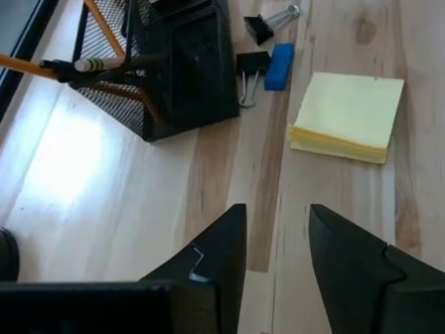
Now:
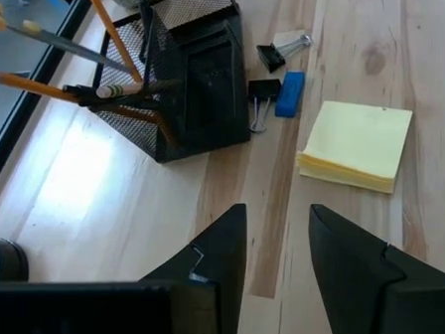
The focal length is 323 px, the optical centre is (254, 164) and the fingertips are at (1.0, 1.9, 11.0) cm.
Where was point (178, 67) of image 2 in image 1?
[162, 40]
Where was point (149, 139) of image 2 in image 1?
[135, 117]
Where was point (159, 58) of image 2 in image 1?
[141, 31]
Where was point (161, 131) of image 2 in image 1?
[147, 109]
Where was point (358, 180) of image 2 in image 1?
[350, 151]
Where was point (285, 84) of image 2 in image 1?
[274, 57]
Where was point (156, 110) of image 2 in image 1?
[140, 87]
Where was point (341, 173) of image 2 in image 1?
[333, 145]
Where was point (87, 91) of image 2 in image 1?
[67, 66]
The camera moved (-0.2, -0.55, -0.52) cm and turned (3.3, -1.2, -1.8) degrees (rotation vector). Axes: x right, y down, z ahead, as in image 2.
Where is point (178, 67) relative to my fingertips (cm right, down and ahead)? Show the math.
Match in image 1: (162, 40)
Lens distortion: small
With the camera's turn undone = (162, 40) rotated by (-3.3, 1.2, 1.8) degrees = (175, 59)
Disparity in y = 59 − 67 = -8 px, too small to triangulate
Estimated depth ≈ 32.3 cm
Right of the camera = (x − centre x) × depth ÷ focal length = (178 − 254) × 32.3 ÷ 323 = -7.6 cm
Down from the camera = (y − centre y) × depth ÷ focal length = (67 − 164) × 32.3 ÷ 323 = -9.7 cm
From the fingertips = (right, down, depth) − fingertips = (-7.6, -9.7, 32.3) − (1.0, 1.9, 11.0) = (-8.6, -11.6, 21.3) cm
Is that point where the fingertips would close? no
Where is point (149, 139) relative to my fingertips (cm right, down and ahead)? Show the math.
Match in image 1: (135, 117)
Lens distortion: small
With the camera's turn undone = (135, 117) rotated by (-3.3, 1.2, 1.8) degrees = (145, 133)
Disparity in y = 133 − 139 = -6 px, too small to triangulate
Estimated depth ≈ 30.5 cm
Right of the camera = (x − centre x) × depth ÷ focal length = (149 − 254) × 30.5 ÷ 323 = -9.9 cm
Down from the camera = (y − centre y) × depth ÷ focal length = (139 − 164) × 30.5 ÷ 323 = -2.4 cm
From the fingertips = (right, down, depth) − fingertips = (-9.9, -2.4, 30.5) − (1.0, 1.9, 11.0) = (-10.9, -4.3, 19.5) cm
Is that point where the fingertips would close? no
